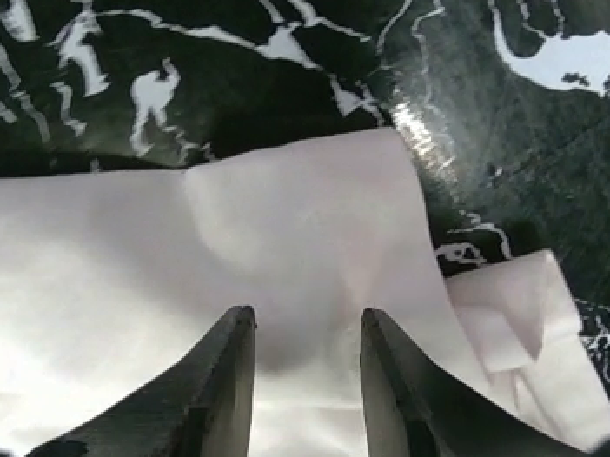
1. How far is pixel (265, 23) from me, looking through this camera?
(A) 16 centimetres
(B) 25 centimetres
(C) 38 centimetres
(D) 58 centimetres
A
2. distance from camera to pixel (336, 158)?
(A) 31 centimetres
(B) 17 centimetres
B
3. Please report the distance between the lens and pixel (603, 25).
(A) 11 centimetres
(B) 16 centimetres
B
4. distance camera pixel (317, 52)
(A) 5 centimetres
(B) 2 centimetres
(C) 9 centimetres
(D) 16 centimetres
D
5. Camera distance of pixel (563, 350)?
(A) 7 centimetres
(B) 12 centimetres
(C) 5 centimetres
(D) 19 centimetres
D
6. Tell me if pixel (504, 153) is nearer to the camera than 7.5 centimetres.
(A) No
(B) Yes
A
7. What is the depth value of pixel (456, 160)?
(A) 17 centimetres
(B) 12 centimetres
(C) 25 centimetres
A
